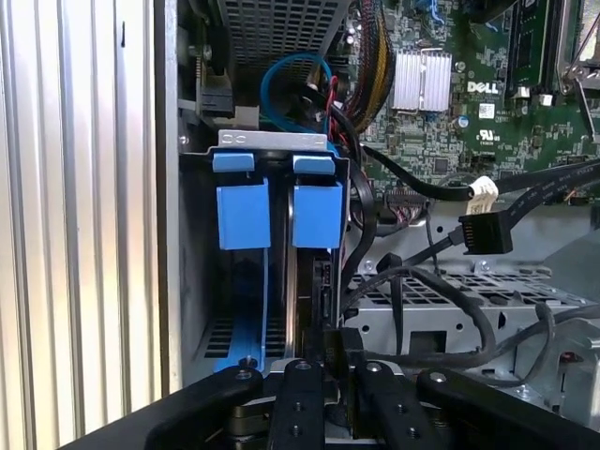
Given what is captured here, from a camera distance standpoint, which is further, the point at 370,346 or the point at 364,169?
the point at 364,169

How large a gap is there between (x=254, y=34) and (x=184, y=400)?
0.158m

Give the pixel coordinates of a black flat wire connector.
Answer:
[483, 232]

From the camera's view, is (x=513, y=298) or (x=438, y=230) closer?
(x=513, y=298)

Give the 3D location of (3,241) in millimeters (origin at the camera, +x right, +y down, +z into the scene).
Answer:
(-235, 10, 290)

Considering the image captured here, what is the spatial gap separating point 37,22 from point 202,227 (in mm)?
224

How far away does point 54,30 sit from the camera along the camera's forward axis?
276 millimetres

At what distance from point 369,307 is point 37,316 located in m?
0.269

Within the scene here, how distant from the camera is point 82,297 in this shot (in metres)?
0.302

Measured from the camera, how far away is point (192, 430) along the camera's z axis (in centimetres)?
9.1

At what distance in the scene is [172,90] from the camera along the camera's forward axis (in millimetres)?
131

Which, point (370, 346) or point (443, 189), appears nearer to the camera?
point (443, 189)

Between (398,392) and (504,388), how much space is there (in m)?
0.162

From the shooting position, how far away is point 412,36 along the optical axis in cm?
28.2

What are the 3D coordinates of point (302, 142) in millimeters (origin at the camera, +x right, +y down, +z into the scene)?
(1, -35, 152)

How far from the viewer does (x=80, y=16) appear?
27.7 centimetres

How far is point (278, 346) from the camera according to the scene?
0.198 m

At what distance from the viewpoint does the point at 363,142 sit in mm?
289

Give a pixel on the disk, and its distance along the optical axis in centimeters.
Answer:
(306, 281), 16.5 centimeters

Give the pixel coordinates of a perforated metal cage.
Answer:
[449,309]
